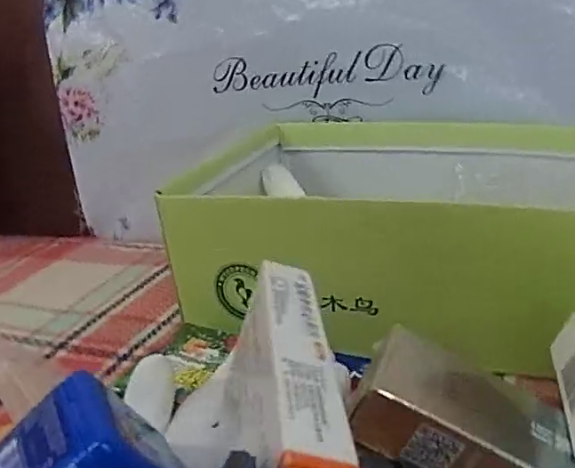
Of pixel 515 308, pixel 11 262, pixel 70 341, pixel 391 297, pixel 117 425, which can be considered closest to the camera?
pixel 117 425

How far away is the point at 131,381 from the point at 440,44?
29.2 cm

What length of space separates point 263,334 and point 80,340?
270 millimetres

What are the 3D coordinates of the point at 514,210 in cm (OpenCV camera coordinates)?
(9.8, -1.2, 27.7)

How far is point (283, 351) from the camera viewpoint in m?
0.151

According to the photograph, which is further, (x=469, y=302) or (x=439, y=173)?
(x=439, y=173)

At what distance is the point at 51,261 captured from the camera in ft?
1.770

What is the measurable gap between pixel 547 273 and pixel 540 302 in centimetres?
1.5

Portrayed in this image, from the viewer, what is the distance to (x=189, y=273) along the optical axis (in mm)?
367

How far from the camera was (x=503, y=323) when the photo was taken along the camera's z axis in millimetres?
300

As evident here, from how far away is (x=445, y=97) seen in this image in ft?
1.426

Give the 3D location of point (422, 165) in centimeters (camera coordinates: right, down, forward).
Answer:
(9.2, -4.8, 44.8)

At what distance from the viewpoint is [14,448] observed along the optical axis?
21.3 cm

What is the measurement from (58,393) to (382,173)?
30.0cm

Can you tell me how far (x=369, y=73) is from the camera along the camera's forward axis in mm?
449

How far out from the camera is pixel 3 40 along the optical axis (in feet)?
1.872

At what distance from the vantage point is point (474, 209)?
0.284m

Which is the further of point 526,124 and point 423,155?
point 423,155

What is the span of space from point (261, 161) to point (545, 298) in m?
0.236

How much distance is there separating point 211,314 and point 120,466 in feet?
0.594

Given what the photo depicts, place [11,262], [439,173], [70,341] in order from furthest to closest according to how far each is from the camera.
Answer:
[11,262], [439,173], [70,341]

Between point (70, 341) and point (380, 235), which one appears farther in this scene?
point (70, 341)

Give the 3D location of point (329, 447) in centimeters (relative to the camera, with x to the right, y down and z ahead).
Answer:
(0.8, 4.1, 12.3)
